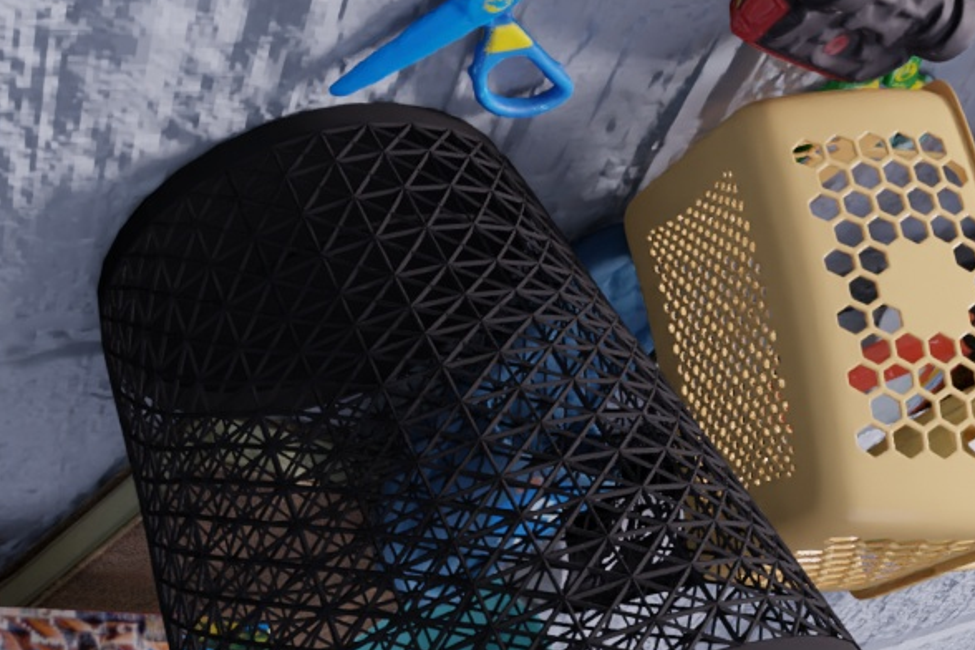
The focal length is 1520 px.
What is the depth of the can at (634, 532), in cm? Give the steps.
Opposite edges: (531, 573), (763, 542)
Physical size parallel to the image plane ≈ 12.7 cm
Size in pixels = √((763 - 531)² + (573 - 542)²) = 234 px
Depth = focal length · physical size / size in pixels = 1520 · 12.7 / 234 = 82.5 cm
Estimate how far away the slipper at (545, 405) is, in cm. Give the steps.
Opposite edges: (605, 228), (605, 608)
Physical size parallel to the image plane ≈ 16.8 cm
Size in pixels = 608 - 228 = 380 px
Depth = focal length · physical size / size in pixels = 1520 · 16.8 / 380 = 67.2 cm
